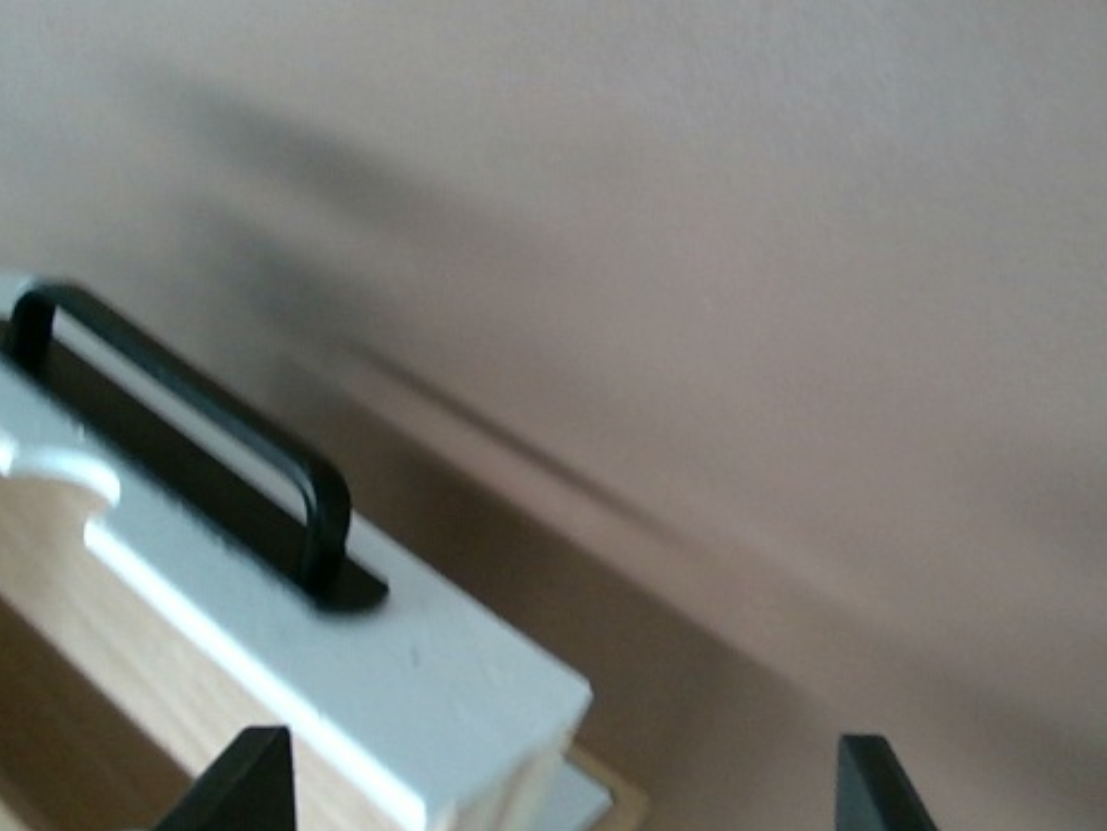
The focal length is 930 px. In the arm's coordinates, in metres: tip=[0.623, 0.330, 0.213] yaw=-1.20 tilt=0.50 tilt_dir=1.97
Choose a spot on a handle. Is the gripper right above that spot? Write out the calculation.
Handle: at (29, 334)
Spot straight below the gripper: (869, 505)
Gap right in the picture ≈ -0.268 m
Gap up in the picture ≈ 0.070 m
Picture right, in the arm's axes = (cos(yaw), sin(yaw)) = (cos(-1.20), sin(-1.20)) = (0.362, -0.932)
Picture up, in the arm's axes = (-sin(yaw), cos(yaw)) = (0.932, 0.362)
Move = gap right * picture right + gap up * picture up = -0.268 * (0.362, -0.932) + 0.070 * (0.932, 0.362) = (-0.032, 0.275) m
New position = tip + move = (0.623, 0.330) + (-0.032, 0.275) = (0.591, 0.605) m
Length of the move = sqrt((-0.032)^2 + 0.275^2) = 0.277 m
Lined up (within 0.02 m)? 0.277 >= 0.02, so no
